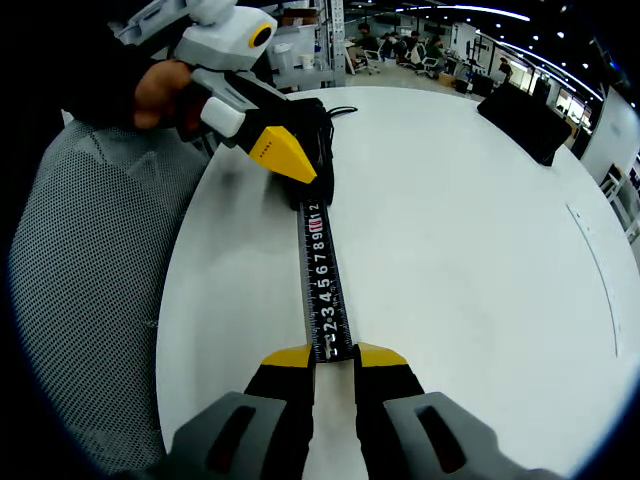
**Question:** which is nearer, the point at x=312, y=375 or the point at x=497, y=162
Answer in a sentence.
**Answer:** That's the point at x=312, y=375.

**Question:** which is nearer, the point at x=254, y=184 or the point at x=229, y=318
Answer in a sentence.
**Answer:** That's the point at x=229, y=318.

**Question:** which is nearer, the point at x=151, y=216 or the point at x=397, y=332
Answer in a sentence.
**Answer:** That's the point at x=397, y=332.

